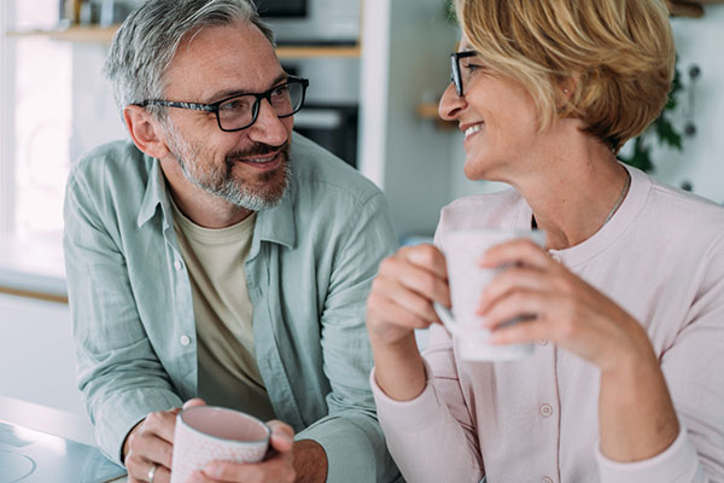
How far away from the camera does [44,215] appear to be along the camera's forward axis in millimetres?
4387

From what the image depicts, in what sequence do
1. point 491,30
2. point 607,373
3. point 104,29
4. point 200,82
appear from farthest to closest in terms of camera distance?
1. point 104,29
2. point 200,82
3. point 491,30
4. point 607,373

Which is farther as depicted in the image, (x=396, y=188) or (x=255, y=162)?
(x=396, y=188)

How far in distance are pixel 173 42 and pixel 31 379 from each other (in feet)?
2.88

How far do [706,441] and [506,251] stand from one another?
1.41 ft

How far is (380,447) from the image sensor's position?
123cm

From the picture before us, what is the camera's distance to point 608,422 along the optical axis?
812 millimetres

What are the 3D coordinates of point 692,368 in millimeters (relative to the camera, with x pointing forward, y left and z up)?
(971, -382, -147)

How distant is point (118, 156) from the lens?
159cm

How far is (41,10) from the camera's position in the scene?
167 inches

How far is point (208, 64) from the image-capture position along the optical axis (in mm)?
1392

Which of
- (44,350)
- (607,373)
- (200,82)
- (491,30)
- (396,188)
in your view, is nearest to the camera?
(607,373)

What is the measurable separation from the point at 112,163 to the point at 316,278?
467 mm

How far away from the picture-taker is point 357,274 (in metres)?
1.40

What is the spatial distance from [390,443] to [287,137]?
584 mm

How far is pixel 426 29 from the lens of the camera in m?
3.12

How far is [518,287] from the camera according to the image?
2.29 ft

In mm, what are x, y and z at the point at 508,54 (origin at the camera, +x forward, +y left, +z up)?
(1039, -182, 231)

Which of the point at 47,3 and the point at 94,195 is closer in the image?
the point at 94,195

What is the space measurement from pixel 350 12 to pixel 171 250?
1.92 meters

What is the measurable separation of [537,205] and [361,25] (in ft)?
6.64

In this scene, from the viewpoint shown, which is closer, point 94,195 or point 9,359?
point 94,195

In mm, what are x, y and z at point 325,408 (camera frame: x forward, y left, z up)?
(1496, 66, -298)
